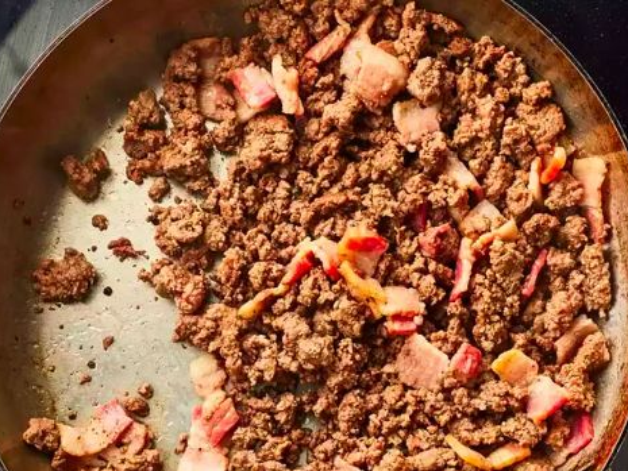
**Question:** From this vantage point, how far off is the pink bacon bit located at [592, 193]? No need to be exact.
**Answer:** It's 69cm away.

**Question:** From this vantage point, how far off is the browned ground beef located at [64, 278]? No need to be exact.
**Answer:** It's 70cm away.

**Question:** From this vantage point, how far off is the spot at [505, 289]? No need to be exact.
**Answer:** It's 69cm away.

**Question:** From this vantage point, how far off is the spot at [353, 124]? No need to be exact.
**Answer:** It's 70cm away.

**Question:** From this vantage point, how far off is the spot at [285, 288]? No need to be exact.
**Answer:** It's 69cm away.

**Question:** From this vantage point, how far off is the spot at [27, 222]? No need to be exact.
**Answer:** It's 71cm away.

